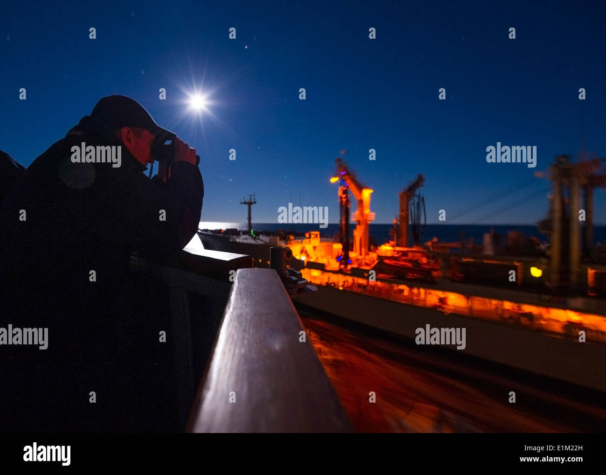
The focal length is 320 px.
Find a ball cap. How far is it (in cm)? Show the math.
Location: (128, 116)
Edge pixels: (97, 103), (176, 136)
Size in the image = √((176 − 97)² + (136 − 103)²) = 86 px
Physical size ≈ 26.3 cm
Distance = focal length × physical size ÷ size in the image = 320 × 26.3 ÷ 86 = 97.9 cm
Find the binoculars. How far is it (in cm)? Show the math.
Location: (167, 151)
Edge pixels: (151, 147), (199, 161)
Size in the image = √((199 − 151)² + (161 − 147)²) = 50 px
Physical size ≈ 16.9 cm
Distance = focal length × physical size ÷ size in the image = 320 × 16.9 ÷ 50 = 108.2 cm
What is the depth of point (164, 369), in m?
1.192
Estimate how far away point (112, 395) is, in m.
0.955
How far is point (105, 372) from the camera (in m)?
0.922
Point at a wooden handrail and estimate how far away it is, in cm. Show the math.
Location: (265, 368)
Edge pixels: (242, 268), (278, 431)
Size in the image = √((278 − 242)² + (431 − 268)²) = 167 px
Physical size ≈ 26.3 cm
Distance = focal length × physical size ÷ size in the image = 320 × 26.3 ÷ 167 = 50.4 cm
